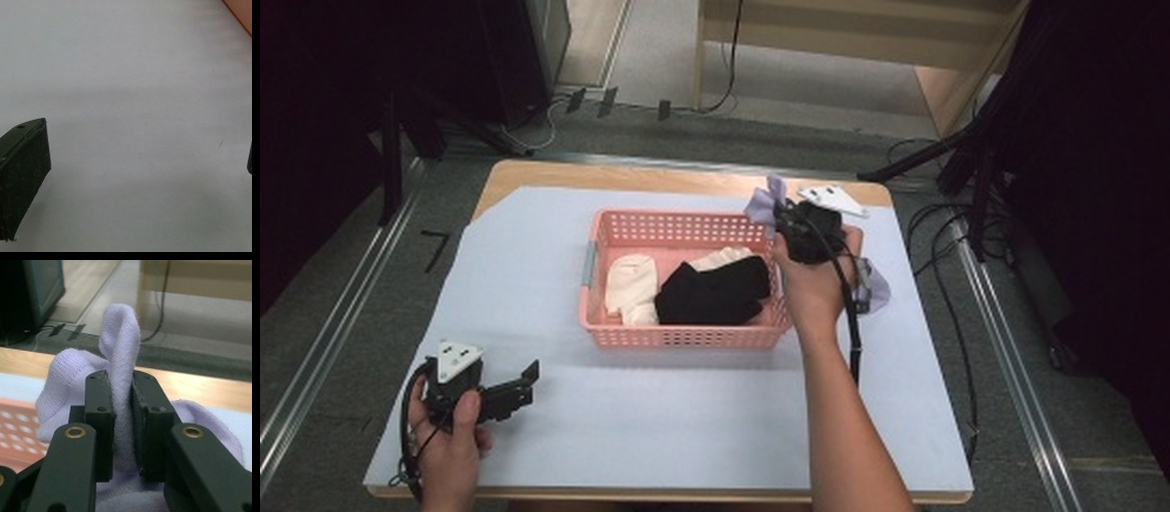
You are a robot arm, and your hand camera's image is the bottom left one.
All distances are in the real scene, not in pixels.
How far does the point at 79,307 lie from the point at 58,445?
1931mm

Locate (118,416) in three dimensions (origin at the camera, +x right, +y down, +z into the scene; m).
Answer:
(-0.003, 0.011, 0.091)

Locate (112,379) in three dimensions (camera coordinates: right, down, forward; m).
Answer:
(-0.005, -0.002, 0.096)

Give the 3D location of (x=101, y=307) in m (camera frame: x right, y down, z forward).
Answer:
(-0.181, -0.579, 1.870)

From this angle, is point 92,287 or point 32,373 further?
point 92,287

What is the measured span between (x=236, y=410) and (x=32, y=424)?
258 millimetres

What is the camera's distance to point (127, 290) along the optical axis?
2098 millimetres

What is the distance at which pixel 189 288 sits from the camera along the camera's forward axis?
1.28 m

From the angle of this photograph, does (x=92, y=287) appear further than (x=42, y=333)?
Yes

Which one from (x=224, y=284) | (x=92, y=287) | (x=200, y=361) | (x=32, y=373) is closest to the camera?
(x=32, y=373)

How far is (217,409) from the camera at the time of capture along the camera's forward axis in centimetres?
32.1

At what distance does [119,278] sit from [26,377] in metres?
2.15

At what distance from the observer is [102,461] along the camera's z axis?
0.08 meters

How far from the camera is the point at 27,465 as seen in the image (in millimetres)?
247

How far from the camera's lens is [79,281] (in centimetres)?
222.7

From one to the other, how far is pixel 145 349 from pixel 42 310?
0.71 meters

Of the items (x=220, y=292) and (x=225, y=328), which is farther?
(x=225, y=328)

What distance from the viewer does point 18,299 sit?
1.36m

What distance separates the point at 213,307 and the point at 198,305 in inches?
4.26

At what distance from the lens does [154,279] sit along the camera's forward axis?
4.216 feet

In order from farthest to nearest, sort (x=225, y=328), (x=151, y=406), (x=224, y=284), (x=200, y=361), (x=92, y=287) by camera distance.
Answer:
(x=92, y=287)
(x=225, y=328)
(x=200, y=361)
(x=224, y=284)
(x=151, y=406)

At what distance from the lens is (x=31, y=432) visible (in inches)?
8.61

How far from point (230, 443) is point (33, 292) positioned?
1509 millimetres
